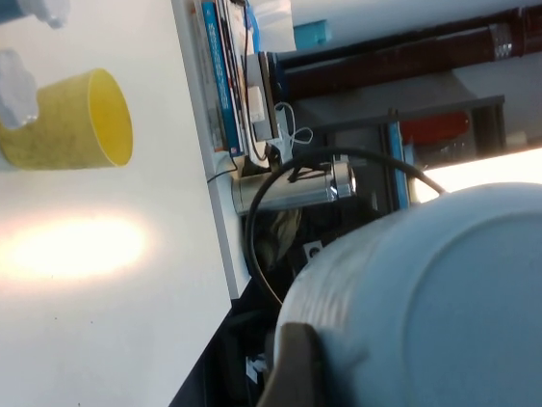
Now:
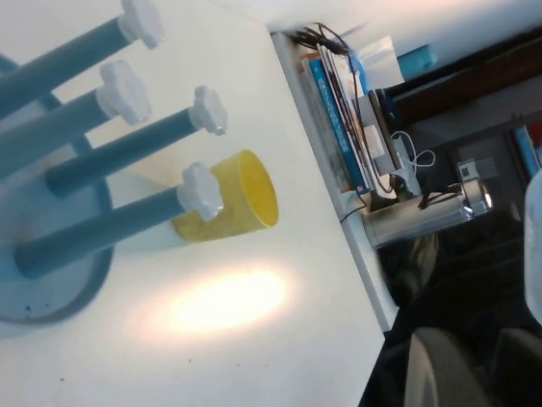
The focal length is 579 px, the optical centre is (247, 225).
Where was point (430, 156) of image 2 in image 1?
[308, 134]
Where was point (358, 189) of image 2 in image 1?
[232, 150]
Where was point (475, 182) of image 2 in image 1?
[344, 165]
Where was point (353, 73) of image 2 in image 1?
[247, 29]
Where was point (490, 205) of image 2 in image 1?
[354, 190]
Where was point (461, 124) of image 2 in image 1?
[342, 110]
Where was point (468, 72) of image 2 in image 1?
[357, 60]
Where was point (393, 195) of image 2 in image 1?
[266, 164]
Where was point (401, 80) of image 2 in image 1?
[294, 48]
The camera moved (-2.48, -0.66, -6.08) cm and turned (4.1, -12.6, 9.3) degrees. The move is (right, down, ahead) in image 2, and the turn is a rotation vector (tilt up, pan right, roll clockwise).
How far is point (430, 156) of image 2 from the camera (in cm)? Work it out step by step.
Match in image 1: (308, 134)
Lens distortion: small
With the camera's turn undone = (308, 134) rotated by (-4.1, 12.6, -9.3) degrees = (427, 153)
Shift in x = 427 − 430 = -3 px, too small to triangulate
Depth by eye ≈ 286.0 cm
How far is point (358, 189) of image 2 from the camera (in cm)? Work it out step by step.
Match in image 1: (232, 150)
Lens distortion: small
With the camera's turn undone = (232, 150) rotated by (-4.1, 12.6, -9.3) degrees = (351, 184)
Shift in x = 351 − 358 = -7 px, too small to triangulate
Depth by eye ≈ 121.7 cm
